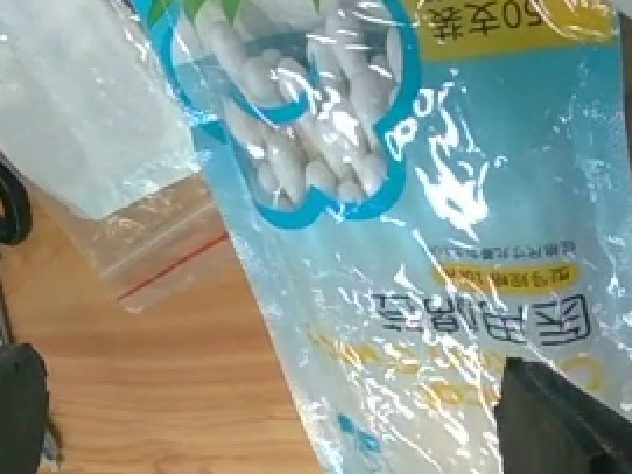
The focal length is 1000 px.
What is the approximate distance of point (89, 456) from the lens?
0.349m

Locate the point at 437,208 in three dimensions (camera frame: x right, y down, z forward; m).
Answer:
(0.021, -0.005, 0.178)

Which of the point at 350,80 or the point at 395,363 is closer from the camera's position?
the point at 350,80

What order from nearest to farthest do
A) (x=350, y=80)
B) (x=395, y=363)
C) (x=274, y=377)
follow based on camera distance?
(x=350, y=80), (x=395, y=363), (x=274, y=377)

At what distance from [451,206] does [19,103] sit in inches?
4.59

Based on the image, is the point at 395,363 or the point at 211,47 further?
the point at 395,363

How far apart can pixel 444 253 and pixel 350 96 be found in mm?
33

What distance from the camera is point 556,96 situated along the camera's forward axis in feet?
0.516

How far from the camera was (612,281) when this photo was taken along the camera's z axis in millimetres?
174

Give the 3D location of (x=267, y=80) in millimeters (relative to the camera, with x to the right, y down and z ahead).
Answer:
(-9, -29, 185)

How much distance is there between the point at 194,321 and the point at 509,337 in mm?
103

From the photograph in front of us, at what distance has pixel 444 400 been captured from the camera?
0.691 ft

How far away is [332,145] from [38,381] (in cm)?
6.9

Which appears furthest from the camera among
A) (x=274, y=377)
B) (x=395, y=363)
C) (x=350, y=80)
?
(x=274, y=377)

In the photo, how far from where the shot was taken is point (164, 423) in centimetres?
30.5

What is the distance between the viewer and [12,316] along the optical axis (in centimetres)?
32.0

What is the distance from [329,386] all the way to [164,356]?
72mm

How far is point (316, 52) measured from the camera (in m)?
0.176

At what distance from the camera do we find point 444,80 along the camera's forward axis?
0.164 meters

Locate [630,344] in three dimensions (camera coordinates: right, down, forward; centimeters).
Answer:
(5.7, 1.9, 18.1)

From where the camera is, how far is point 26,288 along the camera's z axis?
30.4 centimetres
